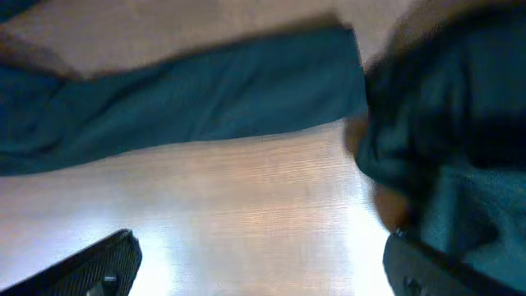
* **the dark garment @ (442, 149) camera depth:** 23 cm
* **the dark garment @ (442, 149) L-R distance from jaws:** Right by 15 cm
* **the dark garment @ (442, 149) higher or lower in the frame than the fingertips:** Higher
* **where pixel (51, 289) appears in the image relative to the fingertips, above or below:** Below
